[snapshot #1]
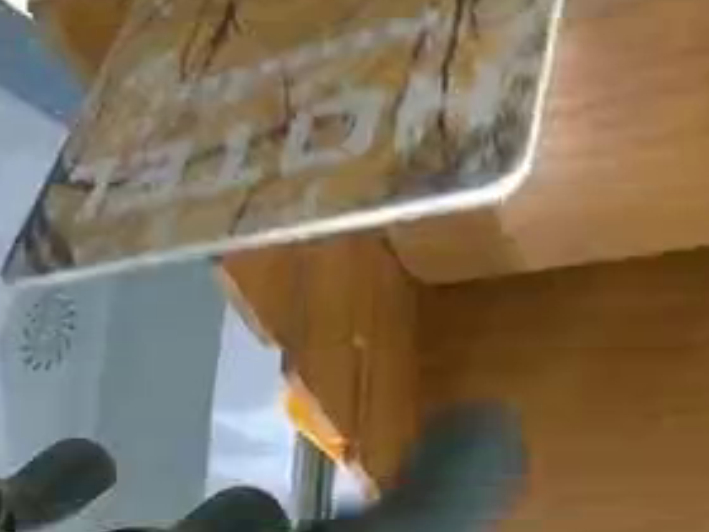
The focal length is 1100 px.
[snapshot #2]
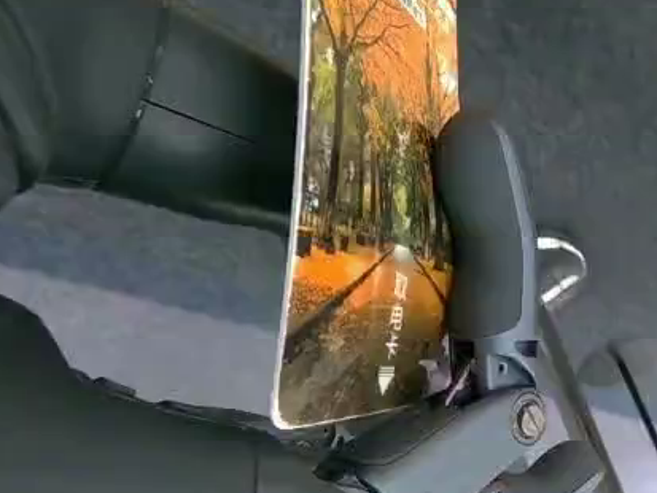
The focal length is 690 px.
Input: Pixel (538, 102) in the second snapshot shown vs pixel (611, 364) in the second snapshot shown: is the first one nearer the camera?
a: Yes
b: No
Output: a
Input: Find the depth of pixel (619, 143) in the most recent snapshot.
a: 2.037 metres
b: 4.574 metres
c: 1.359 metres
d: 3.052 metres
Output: c
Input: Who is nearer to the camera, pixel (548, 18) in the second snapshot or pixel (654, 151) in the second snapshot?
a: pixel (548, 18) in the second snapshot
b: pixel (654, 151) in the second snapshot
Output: a
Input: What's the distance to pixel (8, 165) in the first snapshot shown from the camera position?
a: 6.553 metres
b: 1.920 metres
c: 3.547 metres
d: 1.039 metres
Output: b
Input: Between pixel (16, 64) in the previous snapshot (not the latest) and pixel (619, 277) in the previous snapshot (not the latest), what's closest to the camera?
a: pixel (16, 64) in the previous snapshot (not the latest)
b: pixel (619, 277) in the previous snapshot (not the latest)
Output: b
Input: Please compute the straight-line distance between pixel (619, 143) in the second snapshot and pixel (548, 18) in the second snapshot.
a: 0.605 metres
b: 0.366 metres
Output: b
